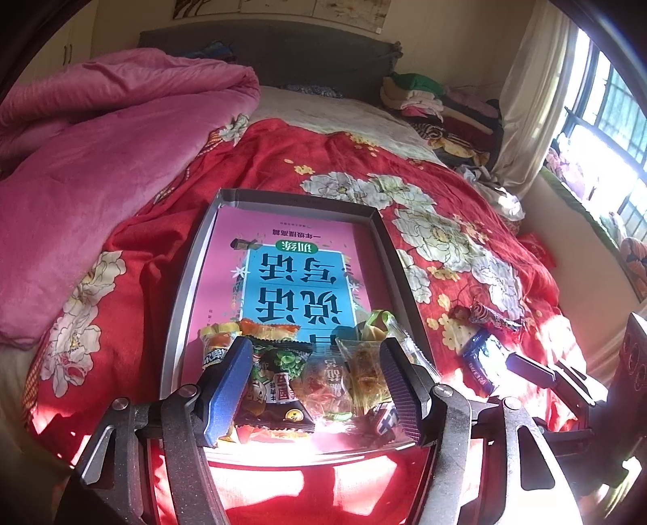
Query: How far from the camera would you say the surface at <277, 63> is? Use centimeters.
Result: ~135.6 cm
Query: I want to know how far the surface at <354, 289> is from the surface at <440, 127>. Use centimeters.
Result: ~166.7 cm
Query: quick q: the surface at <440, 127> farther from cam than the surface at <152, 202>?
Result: Yep
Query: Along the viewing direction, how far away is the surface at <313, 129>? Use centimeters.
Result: ~68.7 cm
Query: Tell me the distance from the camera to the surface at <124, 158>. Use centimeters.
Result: ~24.7 cm
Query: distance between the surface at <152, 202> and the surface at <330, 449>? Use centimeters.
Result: ~37.6 cm
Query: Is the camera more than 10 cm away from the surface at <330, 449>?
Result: Yep
